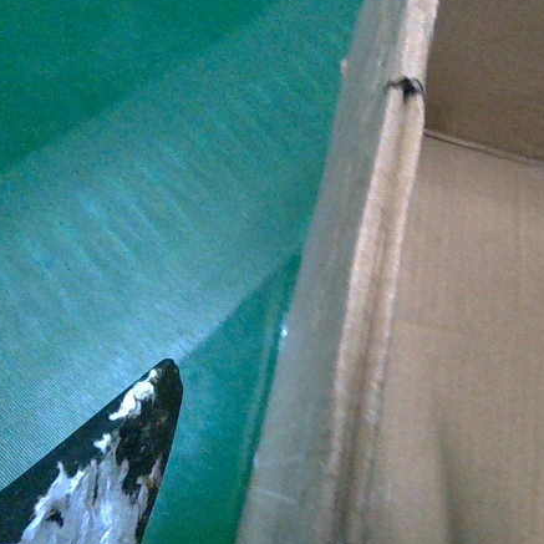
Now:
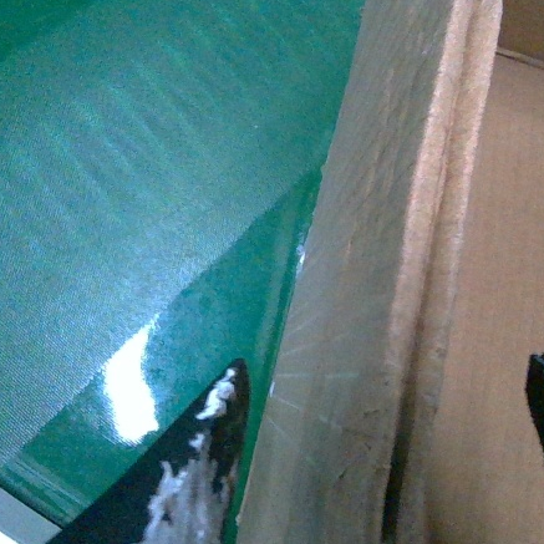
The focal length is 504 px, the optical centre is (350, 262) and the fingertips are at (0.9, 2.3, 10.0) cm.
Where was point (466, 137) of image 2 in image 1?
[397, 215]
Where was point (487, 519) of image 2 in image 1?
out of view
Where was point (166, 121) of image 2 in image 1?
[163, 211]
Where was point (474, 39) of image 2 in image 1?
[404, 142]
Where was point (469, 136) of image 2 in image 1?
[399, 213]
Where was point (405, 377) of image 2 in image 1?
[350, 402]
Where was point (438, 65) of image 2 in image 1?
[375, 163]
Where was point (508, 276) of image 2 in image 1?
[484, 346]
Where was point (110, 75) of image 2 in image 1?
[113, 172]
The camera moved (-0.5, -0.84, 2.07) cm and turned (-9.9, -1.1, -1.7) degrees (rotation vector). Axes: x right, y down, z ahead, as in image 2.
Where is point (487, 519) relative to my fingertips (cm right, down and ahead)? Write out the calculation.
Match in image 1: out of view, so can't triangulate
Depth ≈ 22.2 cm
Right of the camera ≈ 6.1 cm
Down from the camera ≈ 11.5 cm
Offset = (right, down, depth) − fingertips = (6.1, 11.5, 22.2) − (0.9, 2.3, 10.0) = (5.2, 9.2, 12.2) cm
Between the fingers? no
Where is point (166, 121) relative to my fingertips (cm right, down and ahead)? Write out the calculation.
Match in image 1: (163, 211)
Lens distortion: small
Without the rotation = (163, 211) rotated by (9.9, 1.1, 1.7) degrees = (171, 116)
Shift in x = 171 − 166 = 5 px, too small to triangulate
Depth ≈ 27.8 cm
Right of the camera = (x − centre x) × depth ÷ focal length = (166 − 350) × 27.8 ÷ 504 = -10.1 cm
Down from the camera = (y − centre y) × depth ÷ focal length = (121 − 262) × 27.8 ÷ 504 = -7.8 cm
Offset = (right, down, depth) − fingertips = (-10.1, -7.8, 27.8) − (0.9, 2.3, 10.0) = (-11.0, -10.1, 17.8) cm
Between the fingers? no
